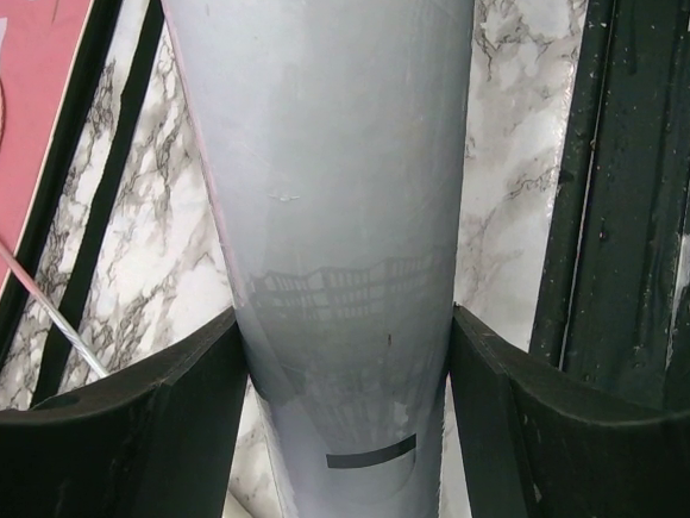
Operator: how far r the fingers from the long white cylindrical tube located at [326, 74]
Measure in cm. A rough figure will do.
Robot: 9 cm
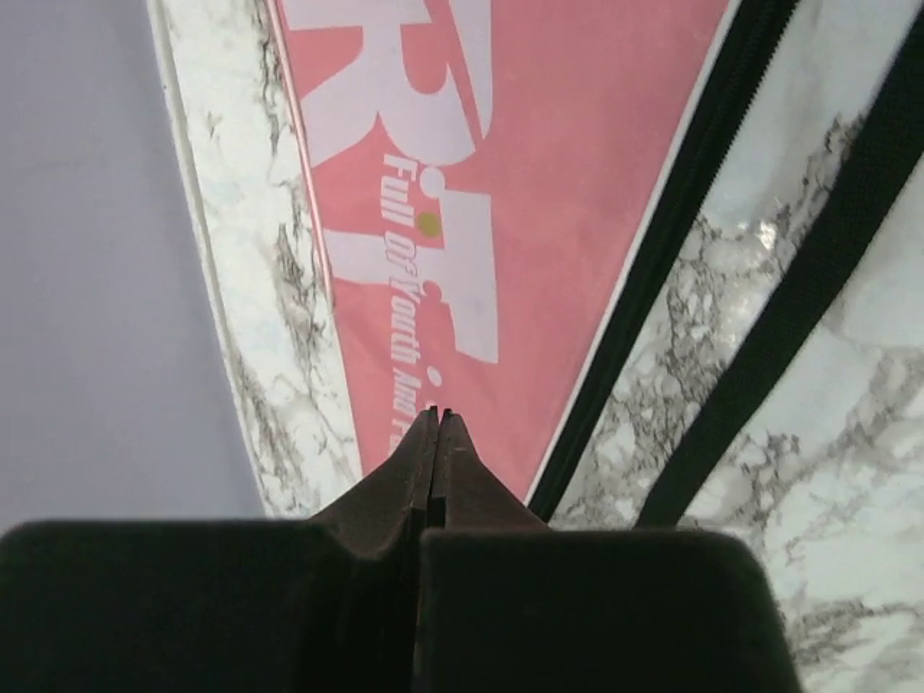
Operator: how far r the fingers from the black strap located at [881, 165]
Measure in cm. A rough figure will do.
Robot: 15 cm
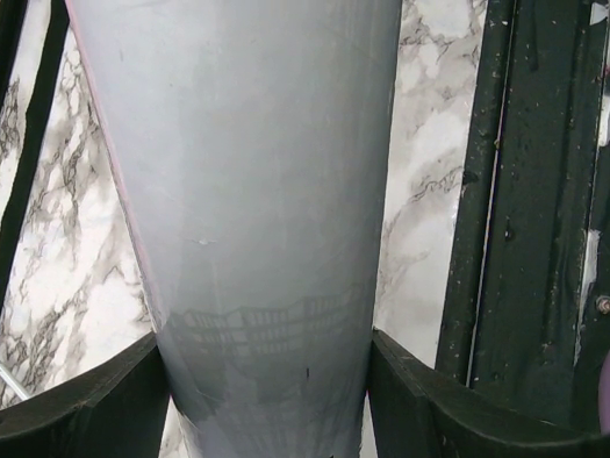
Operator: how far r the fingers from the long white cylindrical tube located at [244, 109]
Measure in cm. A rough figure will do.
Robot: 9 cm
